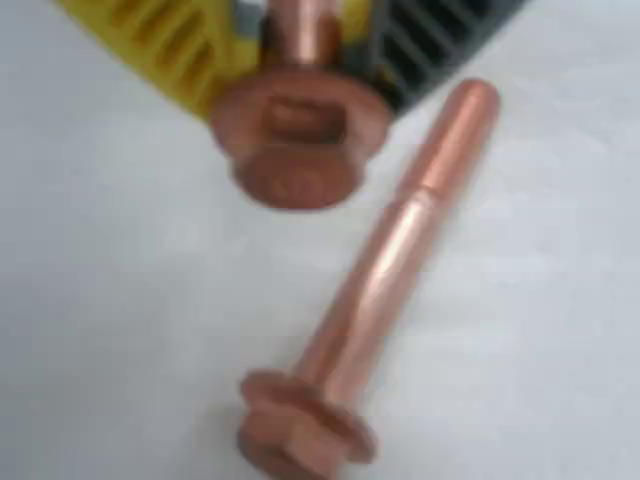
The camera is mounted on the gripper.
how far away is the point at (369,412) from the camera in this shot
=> I'd say 185 mm.
